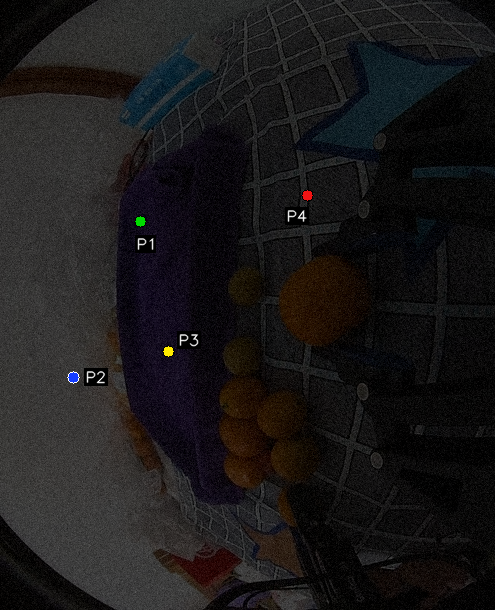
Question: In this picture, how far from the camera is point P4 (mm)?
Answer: Roughly 131 millimetres.

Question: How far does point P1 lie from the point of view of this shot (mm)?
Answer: Roughly 279 millimetres.

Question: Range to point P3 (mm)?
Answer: Roughly 254 millimetres.

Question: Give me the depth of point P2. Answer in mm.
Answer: Roughly 311 millimetres.

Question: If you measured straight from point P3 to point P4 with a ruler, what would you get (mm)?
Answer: Roughly 219 millimetres.

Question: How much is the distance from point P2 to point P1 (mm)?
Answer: Roughly 307 millimetres.

